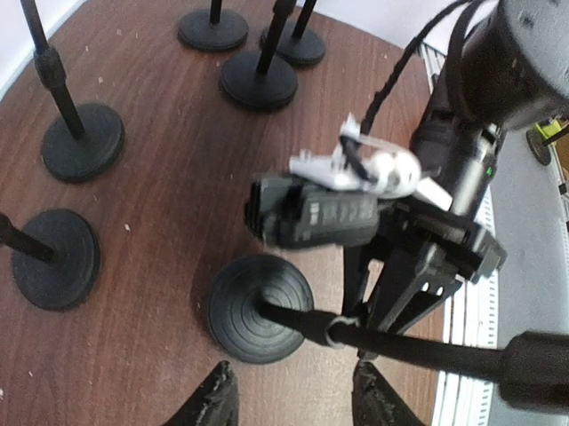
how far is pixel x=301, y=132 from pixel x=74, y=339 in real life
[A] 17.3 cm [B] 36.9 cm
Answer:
[B]
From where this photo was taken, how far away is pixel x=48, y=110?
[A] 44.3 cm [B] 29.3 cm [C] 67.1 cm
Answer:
[B]
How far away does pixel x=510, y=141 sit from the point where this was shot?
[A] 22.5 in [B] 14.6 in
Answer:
[A]
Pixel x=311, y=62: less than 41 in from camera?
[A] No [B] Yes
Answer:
[B]
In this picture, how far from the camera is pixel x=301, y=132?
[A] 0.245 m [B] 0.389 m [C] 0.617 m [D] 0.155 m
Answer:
[B]
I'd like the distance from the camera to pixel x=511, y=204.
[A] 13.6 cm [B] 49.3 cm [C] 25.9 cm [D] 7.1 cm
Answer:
[B]
